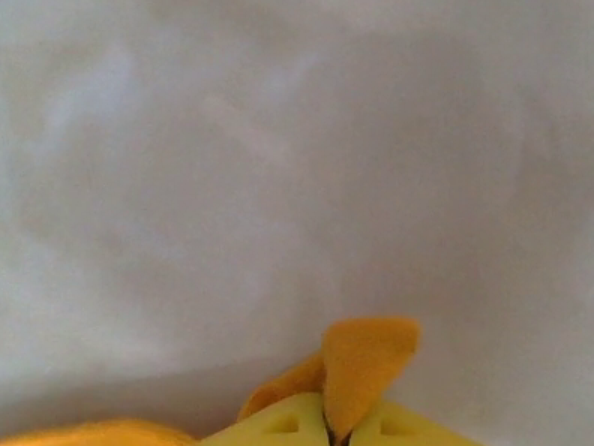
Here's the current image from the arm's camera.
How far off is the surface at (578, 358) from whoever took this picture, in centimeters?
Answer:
~8.8 centimeters
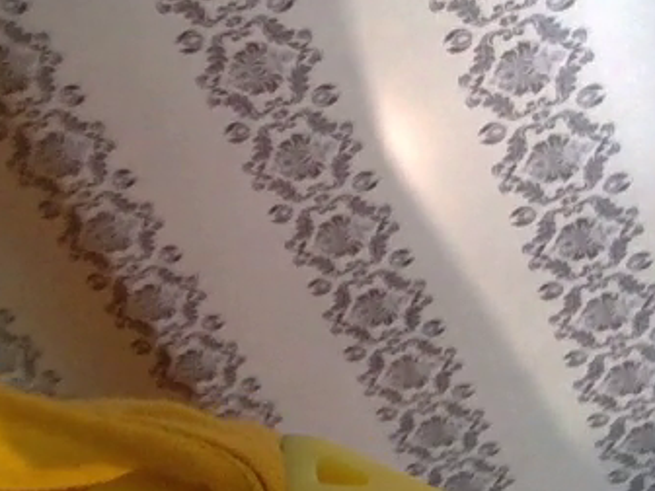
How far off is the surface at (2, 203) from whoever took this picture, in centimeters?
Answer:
~47.0 centimeters
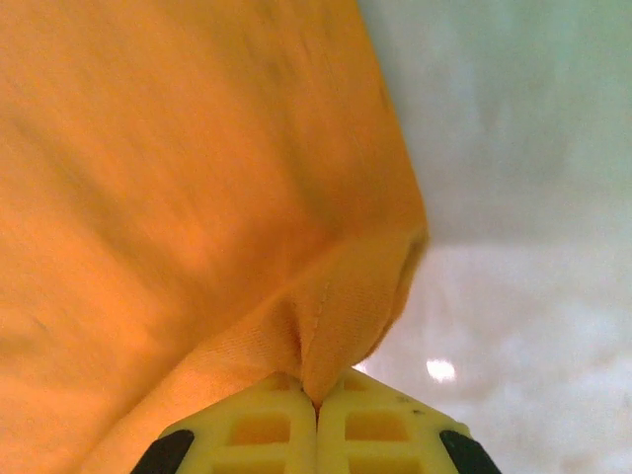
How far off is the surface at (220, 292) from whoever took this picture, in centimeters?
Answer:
~13.2 centimeters
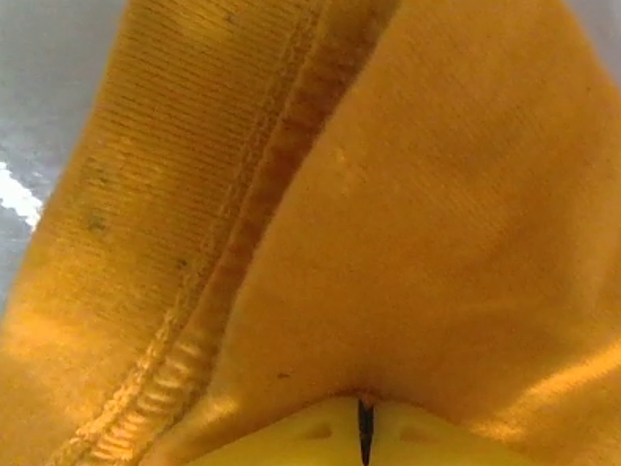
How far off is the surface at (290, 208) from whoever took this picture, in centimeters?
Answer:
~8.2 centimeters
